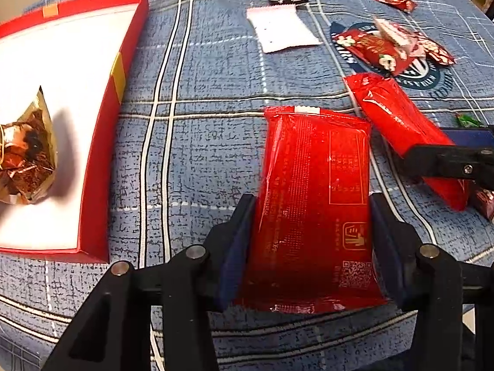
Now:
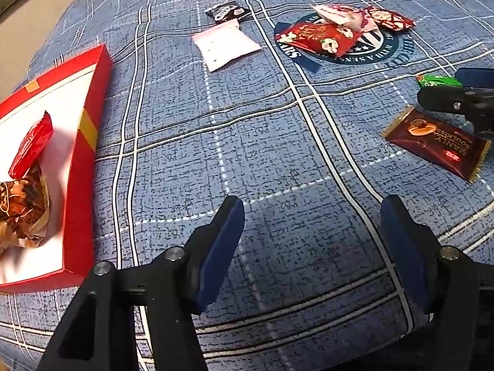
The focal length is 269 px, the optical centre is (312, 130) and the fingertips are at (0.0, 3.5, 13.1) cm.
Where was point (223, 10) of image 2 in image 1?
out of view
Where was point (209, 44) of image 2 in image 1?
[266, 23]
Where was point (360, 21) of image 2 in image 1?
[413, 46]
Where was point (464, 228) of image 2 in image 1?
[482, 258]
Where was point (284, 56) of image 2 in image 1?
[340, 59]
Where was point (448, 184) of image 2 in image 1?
[475, 218]
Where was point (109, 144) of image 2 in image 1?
[137, 100]
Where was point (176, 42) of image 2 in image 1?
[228, 10]
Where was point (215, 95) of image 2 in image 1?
[271, 79]
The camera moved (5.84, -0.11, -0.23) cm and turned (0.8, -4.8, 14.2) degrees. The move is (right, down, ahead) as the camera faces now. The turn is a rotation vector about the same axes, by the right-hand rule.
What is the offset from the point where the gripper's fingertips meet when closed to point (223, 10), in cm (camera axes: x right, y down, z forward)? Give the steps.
Match in image 1: out of view, so can't triangulate
Depth: about 29.6 cm
Right of the camera: about -11.0 cm
Down from the camera: about -14.8 cm
From the fingertips = (right, down, depth) - fingertips = (-11.0, -14.8, 29.6) - (0.0, 3.5, 13.1) = (-11.0, -18.3, 16.5) cm
Between the fingers? no
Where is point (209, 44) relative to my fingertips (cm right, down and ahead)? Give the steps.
Match in image 1: (266, 23)
Lens distortion: too large to triangulate
Depth: about 25.9 cm
Right of the camera: about -10.8 cm
Down from the camera: about -9.1 cm
From the fingertips = (right, down, depth) - fingertips = (-10.8, -9.1, 25.9) - (0.0, 3.5, 13.1) = (-10.8, -12.6, 12.8) cm
Between the fingers? no
